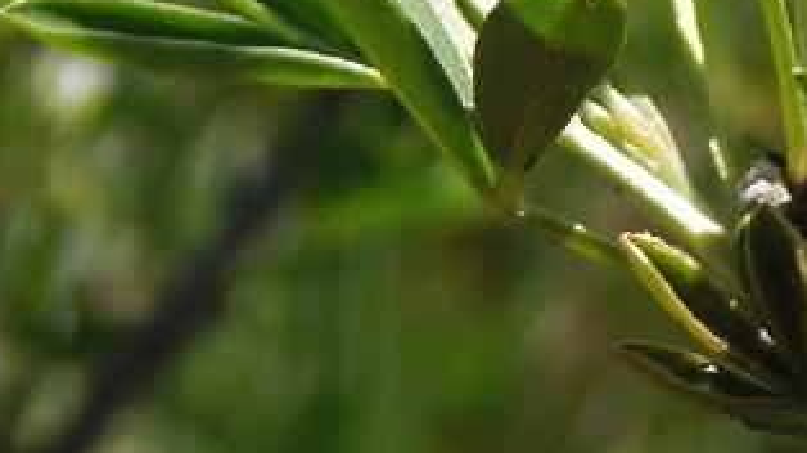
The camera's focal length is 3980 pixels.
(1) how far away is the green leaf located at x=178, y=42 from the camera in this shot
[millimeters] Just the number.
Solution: 114
